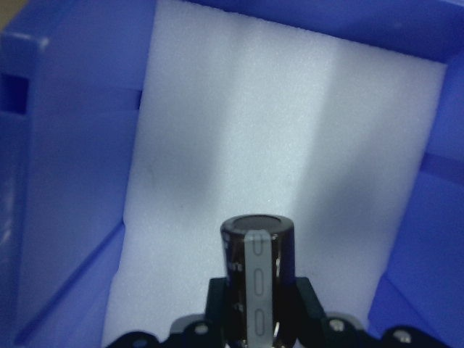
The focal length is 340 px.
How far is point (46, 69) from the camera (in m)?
0.099
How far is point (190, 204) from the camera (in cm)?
23.1
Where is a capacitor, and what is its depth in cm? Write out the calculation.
Pixel: (258, 242)
Edges: (226, 282), (294, 280)
Span in pixels = √((294 - 226)² + (282 - 280)²) = 68 px
Physical span ≈ 2.9 cm
Depth = focal length × physical span / span in pixels = 340 × 2.9 / 68 = 14.5 cm
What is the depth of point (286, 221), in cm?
14.9
